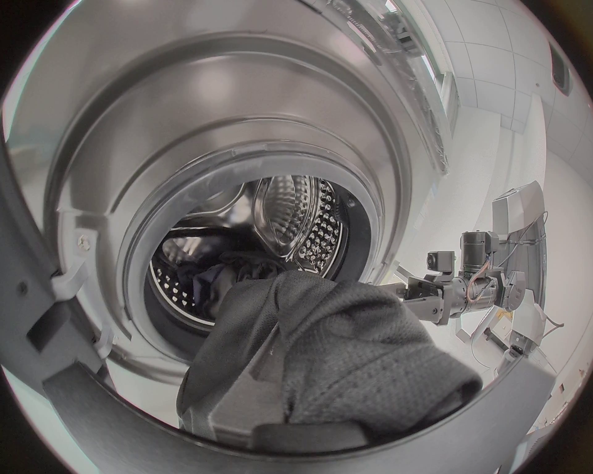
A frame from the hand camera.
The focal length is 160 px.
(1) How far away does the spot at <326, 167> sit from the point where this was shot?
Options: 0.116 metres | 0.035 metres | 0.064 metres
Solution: 0.116 metres
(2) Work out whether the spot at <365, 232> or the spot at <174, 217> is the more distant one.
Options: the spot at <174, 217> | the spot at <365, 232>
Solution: the spot at <365, 232>
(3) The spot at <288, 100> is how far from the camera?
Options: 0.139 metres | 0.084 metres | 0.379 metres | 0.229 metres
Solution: 0.084 metres
